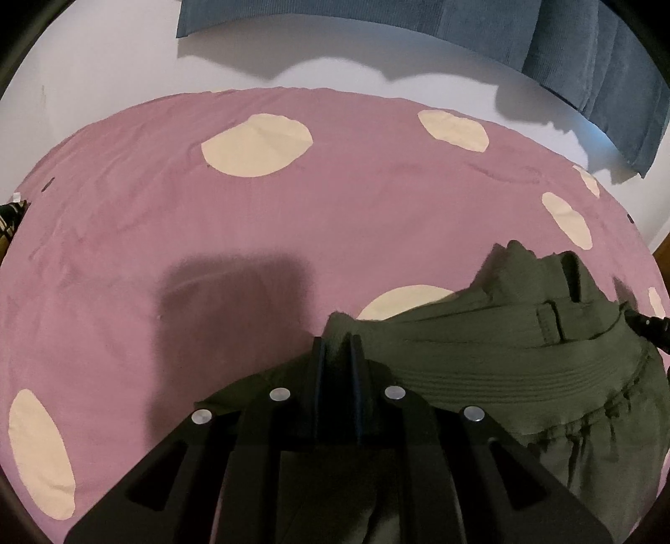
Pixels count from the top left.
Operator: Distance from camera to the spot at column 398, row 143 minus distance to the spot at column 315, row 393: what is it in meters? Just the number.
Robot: 0.145
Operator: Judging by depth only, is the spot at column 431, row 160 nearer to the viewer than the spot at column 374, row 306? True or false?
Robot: False.
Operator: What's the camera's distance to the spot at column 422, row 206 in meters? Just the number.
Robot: 0.177
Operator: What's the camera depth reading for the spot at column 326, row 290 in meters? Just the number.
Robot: 0.135
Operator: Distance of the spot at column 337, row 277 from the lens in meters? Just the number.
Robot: 0.139
